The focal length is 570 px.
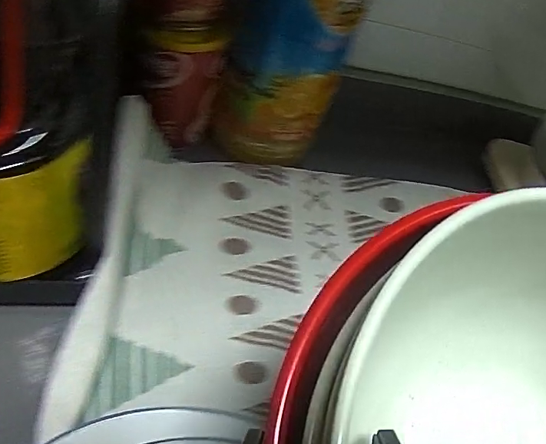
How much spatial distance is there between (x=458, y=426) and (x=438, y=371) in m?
0.021

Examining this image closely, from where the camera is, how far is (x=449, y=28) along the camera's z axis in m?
0.476

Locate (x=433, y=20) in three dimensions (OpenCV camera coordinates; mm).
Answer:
(136, -181, 468)

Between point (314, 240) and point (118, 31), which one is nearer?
point (118, 31)

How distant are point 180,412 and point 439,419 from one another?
0.135m

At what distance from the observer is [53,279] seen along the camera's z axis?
0.995 feet

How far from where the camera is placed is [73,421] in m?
0.256

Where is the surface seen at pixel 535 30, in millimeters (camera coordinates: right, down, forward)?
(241, -190, 481)

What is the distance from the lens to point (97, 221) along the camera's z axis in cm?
28.1

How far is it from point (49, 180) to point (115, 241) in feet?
0.173

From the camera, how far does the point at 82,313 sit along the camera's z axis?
0.281 metres

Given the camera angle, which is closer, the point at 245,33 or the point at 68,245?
the point at 68,245

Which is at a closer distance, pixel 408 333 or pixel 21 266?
pixel 408 333

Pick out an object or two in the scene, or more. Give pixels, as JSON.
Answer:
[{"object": "glossy red round plate", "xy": [286, 409]}]

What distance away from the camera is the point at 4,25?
0.708ft

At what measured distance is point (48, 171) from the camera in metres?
0.261

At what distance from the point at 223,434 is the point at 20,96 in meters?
0.186

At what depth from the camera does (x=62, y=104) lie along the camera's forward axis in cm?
25.3
